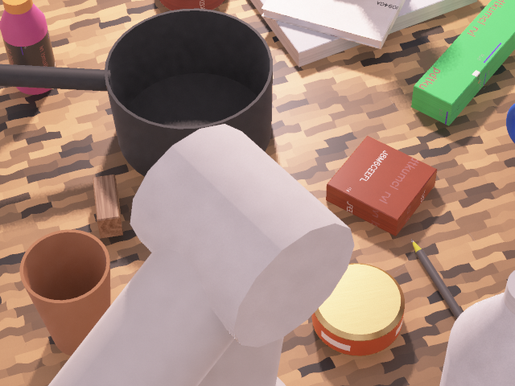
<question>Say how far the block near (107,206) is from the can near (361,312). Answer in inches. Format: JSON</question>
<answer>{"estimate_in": 10.8}</answer>
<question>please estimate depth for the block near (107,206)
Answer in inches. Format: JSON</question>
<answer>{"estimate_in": 45.4}</answer>
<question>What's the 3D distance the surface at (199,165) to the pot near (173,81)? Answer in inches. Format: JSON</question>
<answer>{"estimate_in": 24.9}</answer>
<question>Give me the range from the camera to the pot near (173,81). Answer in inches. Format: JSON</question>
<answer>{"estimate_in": 51.0}</answer>
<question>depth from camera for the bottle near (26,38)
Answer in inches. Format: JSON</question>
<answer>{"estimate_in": 48.3}</answer>
